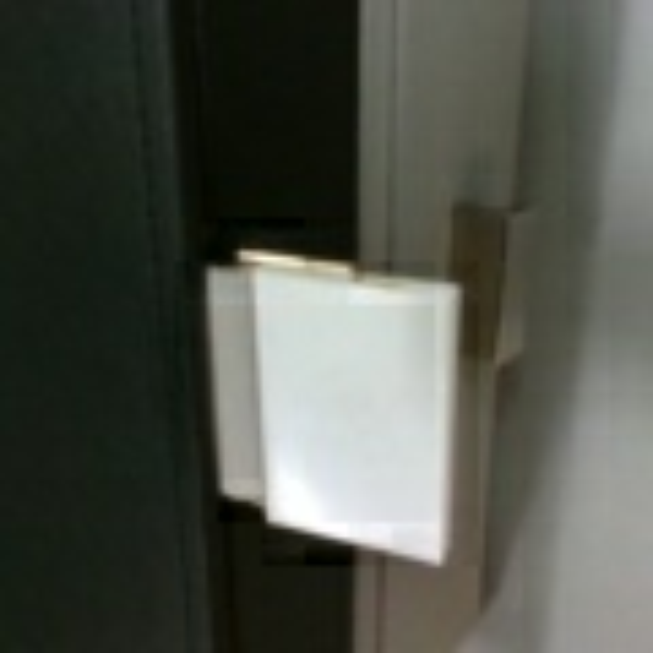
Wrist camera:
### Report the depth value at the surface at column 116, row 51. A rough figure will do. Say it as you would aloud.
five inches

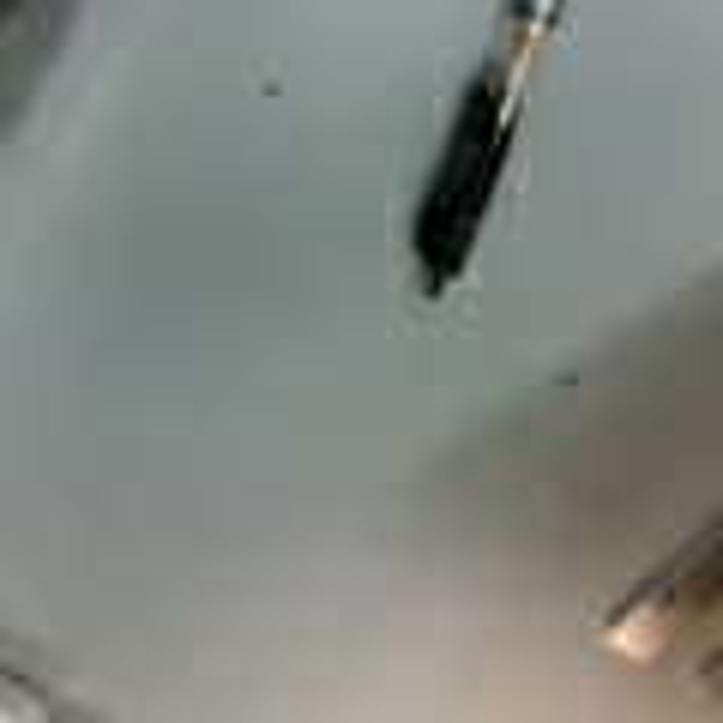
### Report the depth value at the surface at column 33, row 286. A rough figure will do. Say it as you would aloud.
ten inches

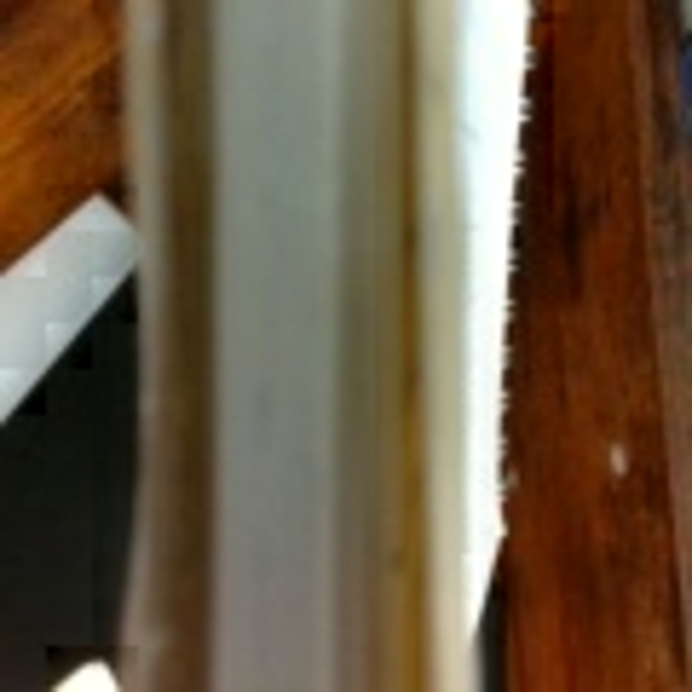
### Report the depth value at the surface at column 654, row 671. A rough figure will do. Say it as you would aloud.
eight inches

